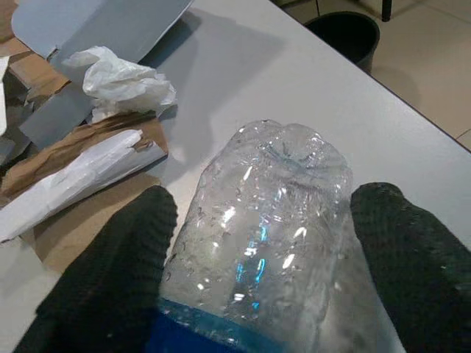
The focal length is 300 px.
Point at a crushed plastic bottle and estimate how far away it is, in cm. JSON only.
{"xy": [251, 264], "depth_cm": 8.2}
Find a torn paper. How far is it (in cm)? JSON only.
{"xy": [121, 86], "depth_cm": 15.0}
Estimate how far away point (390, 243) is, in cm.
7.5
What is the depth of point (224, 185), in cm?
9.6
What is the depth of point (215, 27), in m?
0.219
